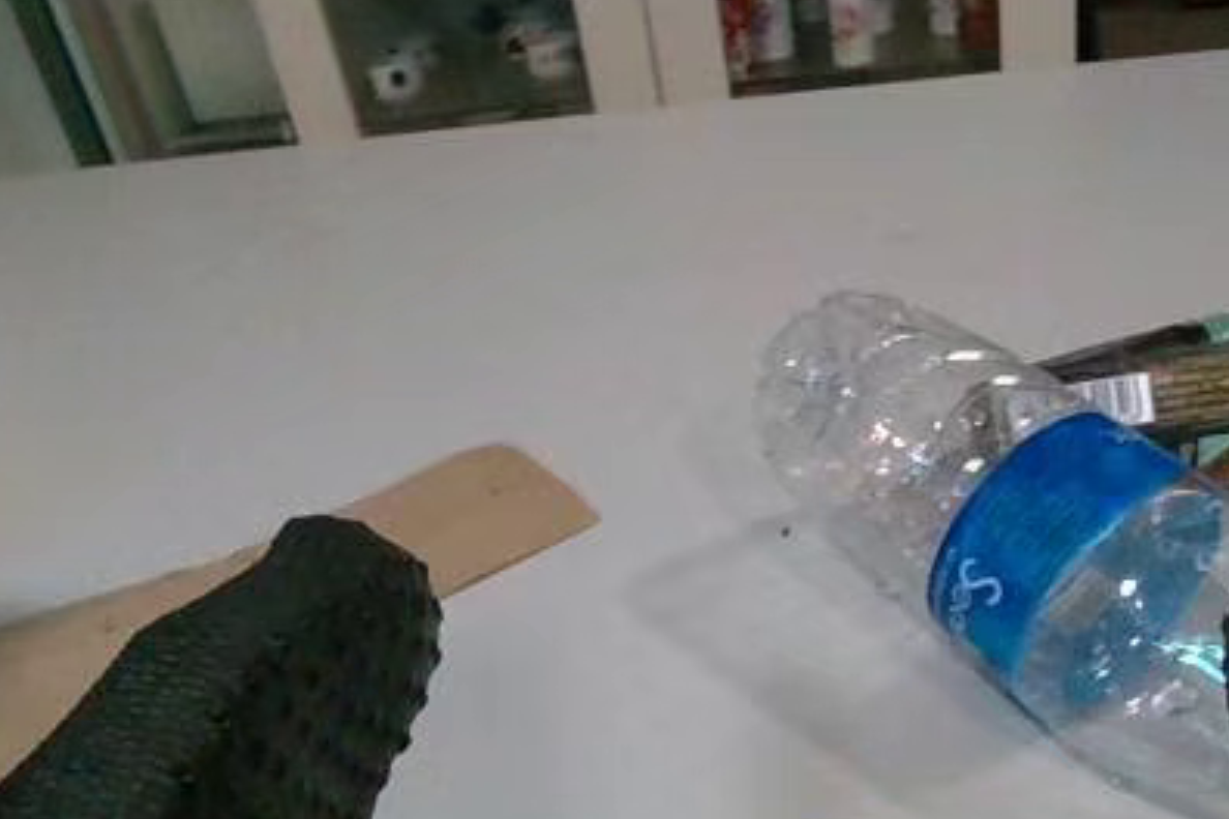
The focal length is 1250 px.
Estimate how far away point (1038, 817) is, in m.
0.21
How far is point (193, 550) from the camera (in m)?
0.32
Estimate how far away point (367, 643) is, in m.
0.09
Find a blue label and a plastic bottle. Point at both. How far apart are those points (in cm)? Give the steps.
Blue label: pixel (1084, 473), depth ~ 20.7 cm
Plastic bottle: pixel (1072, 556), depth ~ 20.1 cm
Offset in the image plane ~ 1.4 cm
Depth offset = 20.7 - 20.1 = 0.6 cm
Straight-line distance = sqrt(offset in the image plane**2 + depth offset**2) = sqrt(1.4**2 + 0.6**2) = 1.5 cm
